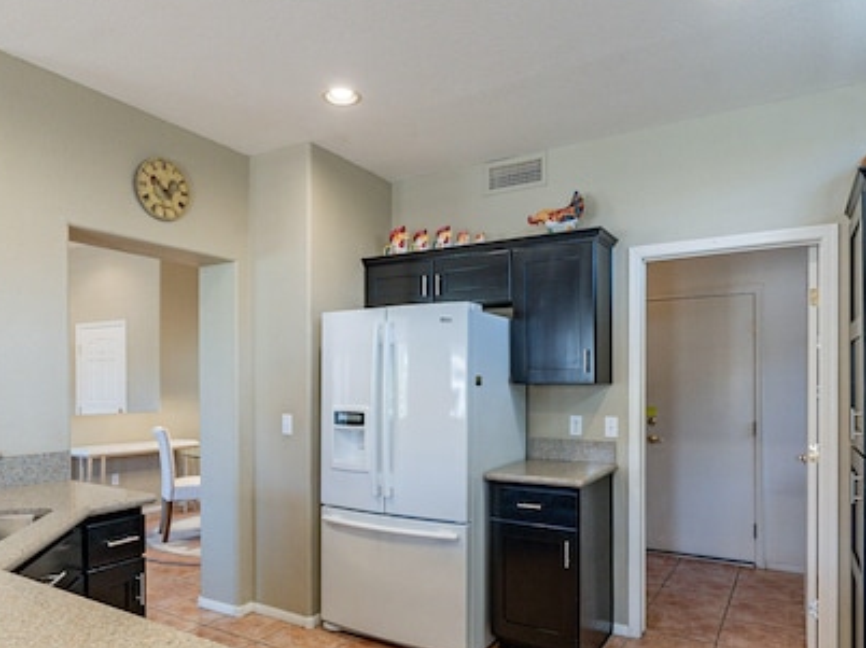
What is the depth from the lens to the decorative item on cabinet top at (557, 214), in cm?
325.6
